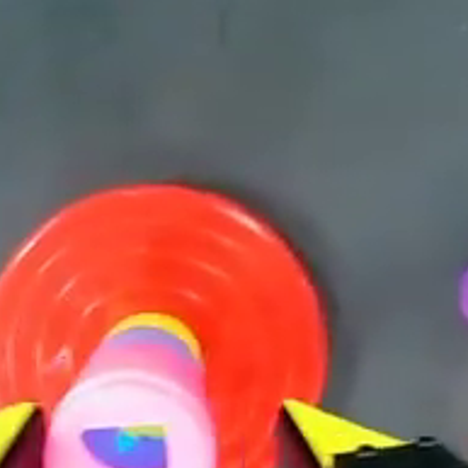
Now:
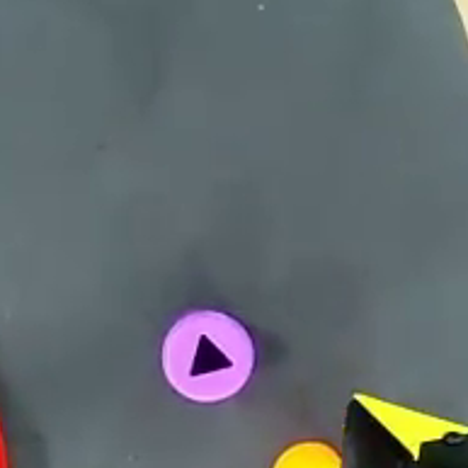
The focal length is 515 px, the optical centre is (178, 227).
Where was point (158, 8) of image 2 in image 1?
out of view
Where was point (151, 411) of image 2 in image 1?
[444, 330]
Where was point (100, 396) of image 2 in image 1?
[411, 314]
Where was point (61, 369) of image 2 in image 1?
[386, 287]
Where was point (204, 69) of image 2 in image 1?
out of view
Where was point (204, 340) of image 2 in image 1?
out of view
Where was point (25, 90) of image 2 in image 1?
[380, 39]
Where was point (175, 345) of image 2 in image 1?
out of view
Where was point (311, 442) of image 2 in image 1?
out of view
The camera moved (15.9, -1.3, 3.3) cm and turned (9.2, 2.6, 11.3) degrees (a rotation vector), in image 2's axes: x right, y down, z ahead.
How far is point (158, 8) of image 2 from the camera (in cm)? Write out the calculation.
Same point in image 1: out of view, so can't triangulate
Depth: about 24.9 cm
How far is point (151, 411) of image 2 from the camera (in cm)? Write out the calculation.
Same point in image 1: (444, 330)
Lens distortion: too large to triangulate
Depth: about 21.6 cm
